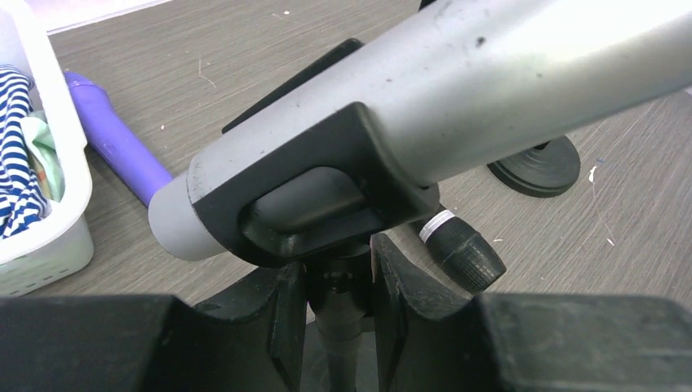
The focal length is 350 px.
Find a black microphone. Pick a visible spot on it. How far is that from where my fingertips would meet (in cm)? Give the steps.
Where the fingertips would meet: at (340, 240), depth ≈ 14.9 cm
Black microphone: at (464, 256), depth ≈ 28.8 cm
Ahead = object depth - fingertip depth = 28.8 - 14.9 = 13.9 cm
Right of the fingertips ≈ 10.0 cm
Down from the fingertips ≈ 3.0 cm
Distance = √(ahead² + right² + down²) = √(13.9² + 10.0² + 3.0²) = 17.4 cm
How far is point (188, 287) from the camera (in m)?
0.28
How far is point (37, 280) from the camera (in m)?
0.24
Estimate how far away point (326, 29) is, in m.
0.50
